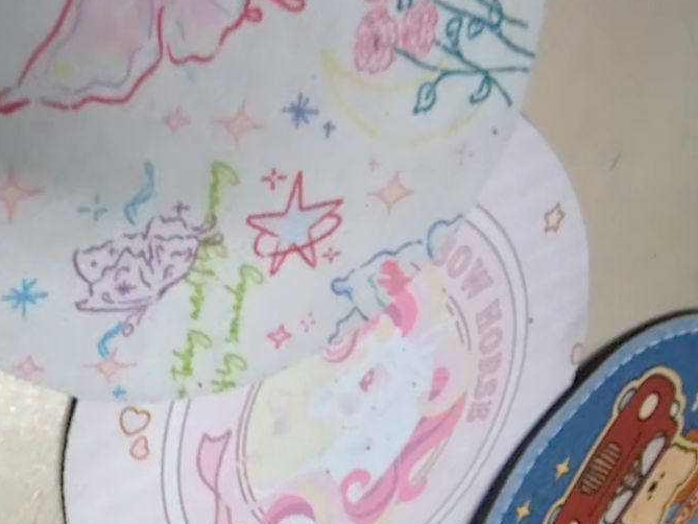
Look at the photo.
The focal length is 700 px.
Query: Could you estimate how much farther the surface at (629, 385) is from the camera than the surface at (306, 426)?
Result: approx. 8.9cm
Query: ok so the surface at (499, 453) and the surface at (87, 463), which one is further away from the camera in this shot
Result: the surface at (499, 453)
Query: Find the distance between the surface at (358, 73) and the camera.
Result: approx. 17.8cm
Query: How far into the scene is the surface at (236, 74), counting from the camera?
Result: approx. 15.7cm
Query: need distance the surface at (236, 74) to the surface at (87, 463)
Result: approx. 9.4cm
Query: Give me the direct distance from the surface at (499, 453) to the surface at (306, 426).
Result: approx. 8.3cm
